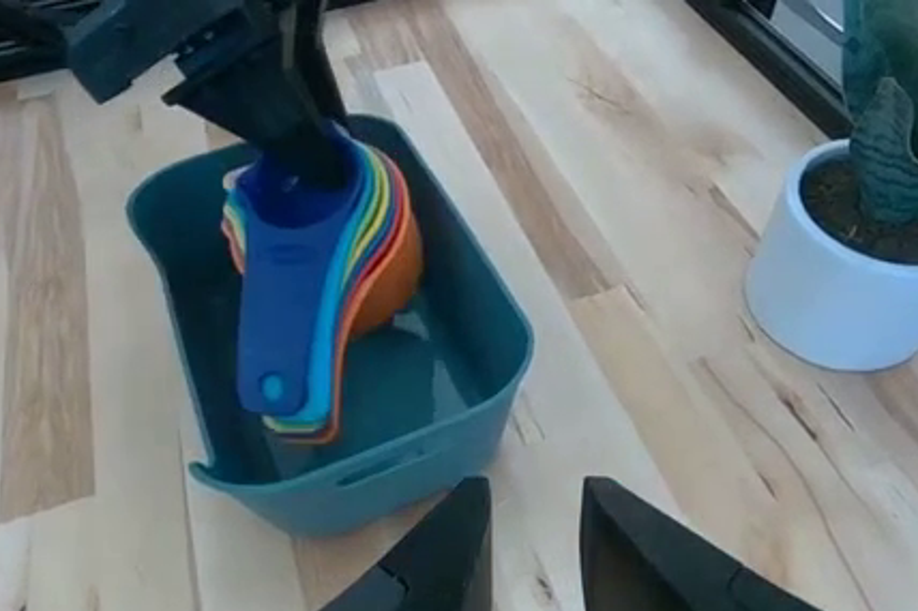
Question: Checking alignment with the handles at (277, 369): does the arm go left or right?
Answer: left

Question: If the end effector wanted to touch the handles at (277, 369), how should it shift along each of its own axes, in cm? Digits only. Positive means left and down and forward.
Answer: 9, 4, 18

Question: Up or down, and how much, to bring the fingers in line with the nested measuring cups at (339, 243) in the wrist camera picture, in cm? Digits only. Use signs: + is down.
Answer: -1

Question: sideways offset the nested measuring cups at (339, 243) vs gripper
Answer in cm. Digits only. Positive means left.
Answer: 7

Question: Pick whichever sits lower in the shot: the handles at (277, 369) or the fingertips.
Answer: the fingertips

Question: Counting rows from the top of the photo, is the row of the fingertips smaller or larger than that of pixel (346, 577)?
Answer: smaller

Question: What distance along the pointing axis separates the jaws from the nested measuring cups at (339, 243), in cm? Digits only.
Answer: 21

